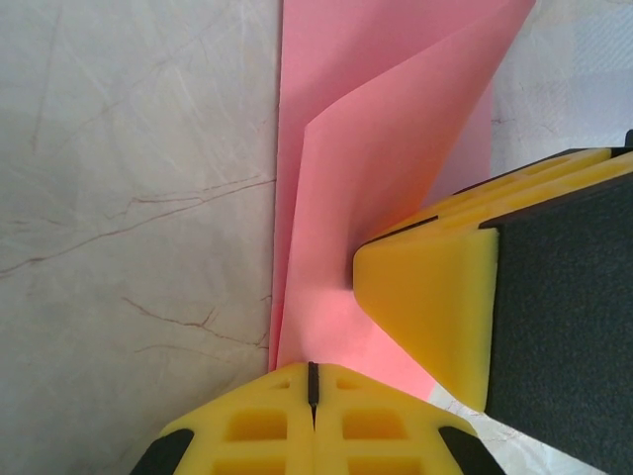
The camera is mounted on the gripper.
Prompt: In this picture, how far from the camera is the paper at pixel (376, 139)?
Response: From the lens, the paper at pixel (376, 139) is about 9.8 cm away.

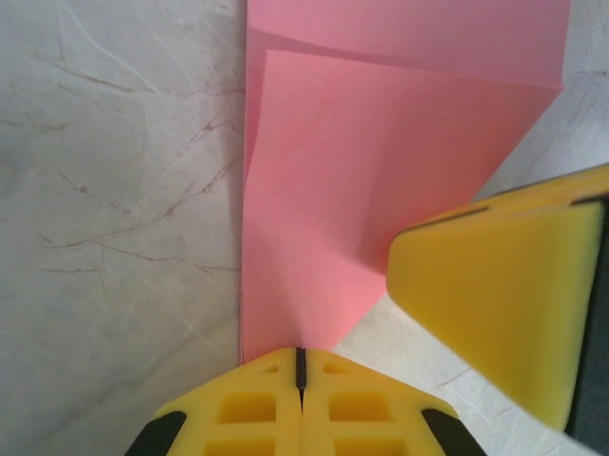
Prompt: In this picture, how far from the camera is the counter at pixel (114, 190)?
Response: From the lens, the counter at pixel (114, 190) is about 6.7 cm away.

